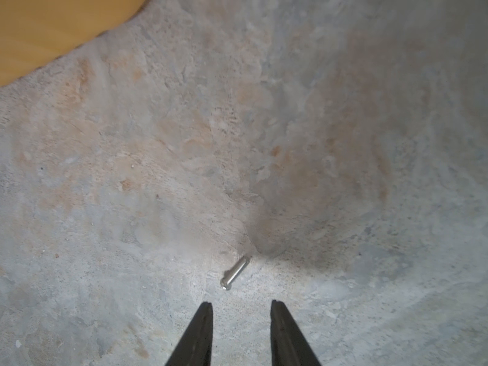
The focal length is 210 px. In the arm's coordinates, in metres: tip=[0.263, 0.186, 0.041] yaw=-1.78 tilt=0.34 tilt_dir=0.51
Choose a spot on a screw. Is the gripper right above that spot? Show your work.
Screw: pixel (231, 275)
Where the gripper would land: (254, 272)
Gap right in the picture ≈ -0.014 m
Gap up in the picture ≈ -0.004 m
Picture right, in the arm's axes = (cos(yaw), sin(yaw)) = (cos(-1.78), sin(-1.78)) = (-0.208, -0.978)
Picture up, in the arm's axes = (-sin(yaw), cos(yaw)) = (0.978, -0.208)
Move = gap right × picture right + gap up × picture up = -0.014 × (-0.208, -0.978) + (-0.004) × (0.978, -0.208) = (-0.001, 0.015) m
Goal = tip + move = (0.263, 0.186) + (-0.001, 0.015) = (0.262, 0.201) m
Distance to move = √((-0.001)² + 0.015²) = 0.015 m
Lined up (within 0.02 m)? 0.015 < 0.02, so yes
